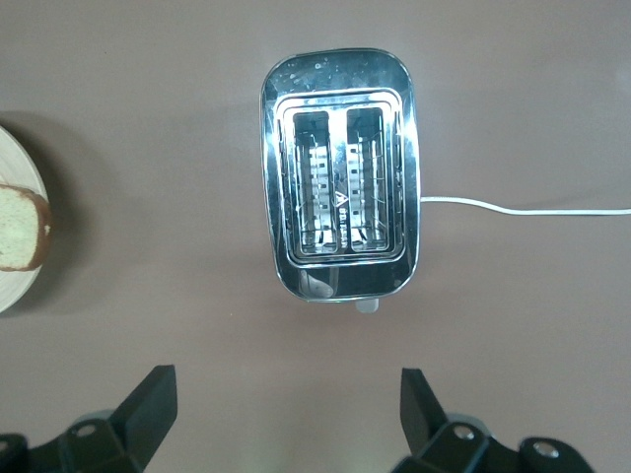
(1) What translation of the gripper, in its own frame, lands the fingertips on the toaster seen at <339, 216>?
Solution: Right by 3.6cm, up by 5.5cm, forward by 24.6cm
